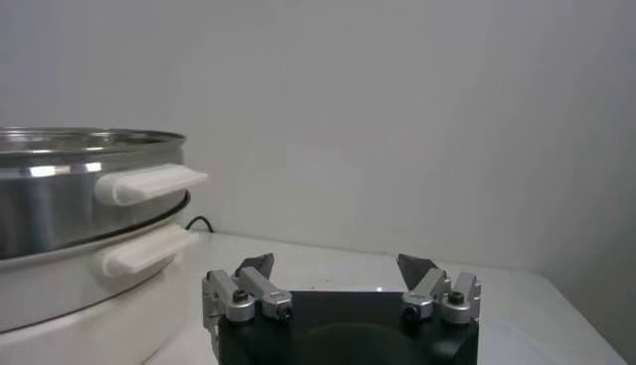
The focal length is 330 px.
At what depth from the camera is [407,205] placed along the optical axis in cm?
57.1

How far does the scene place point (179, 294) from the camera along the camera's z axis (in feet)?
1.183

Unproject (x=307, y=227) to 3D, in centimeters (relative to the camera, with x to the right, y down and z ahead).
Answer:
(-2.7, 8.4, 62.8)

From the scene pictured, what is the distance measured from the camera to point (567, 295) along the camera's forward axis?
21.11 inches

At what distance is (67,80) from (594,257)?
1065mm

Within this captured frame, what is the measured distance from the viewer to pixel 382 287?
1.604 feet

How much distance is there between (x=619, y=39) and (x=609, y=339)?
0.470m

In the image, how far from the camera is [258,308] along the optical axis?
5.87 inches

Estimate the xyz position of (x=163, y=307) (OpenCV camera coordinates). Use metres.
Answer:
(-0.163, 0.128, 0.332)

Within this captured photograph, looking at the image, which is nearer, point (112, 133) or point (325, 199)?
point (112, 133)

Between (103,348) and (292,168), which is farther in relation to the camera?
(292,168)

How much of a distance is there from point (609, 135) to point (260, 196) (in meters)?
0.577

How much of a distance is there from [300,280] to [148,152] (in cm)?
30.2

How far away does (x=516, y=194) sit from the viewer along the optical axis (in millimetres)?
524

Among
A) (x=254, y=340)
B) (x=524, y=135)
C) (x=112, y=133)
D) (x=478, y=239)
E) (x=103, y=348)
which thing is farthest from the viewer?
(x=478, y=239)

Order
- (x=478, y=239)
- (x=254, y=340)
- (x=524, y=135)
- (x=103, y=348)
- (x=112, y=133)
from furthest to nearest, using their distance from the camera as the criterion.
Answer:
(x=478, y=239), (x=524, y=135), (x=112, y=133), (x=103, y=348), (x=254, y=340)

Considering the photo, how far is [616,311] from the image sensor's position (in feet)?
1.717

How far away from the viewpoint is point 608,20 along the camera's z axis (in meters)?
0.448

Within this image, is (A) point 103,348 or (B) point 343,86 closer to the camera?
(A) point 103,348

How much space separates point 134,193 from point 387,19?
0.459m

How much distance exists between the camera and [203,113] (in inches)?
25.16

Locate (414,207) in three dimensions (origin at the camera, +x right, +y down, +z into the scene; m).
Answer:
(0.163, 0.042, 0.569)

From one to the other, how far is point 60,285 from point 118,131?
278mm
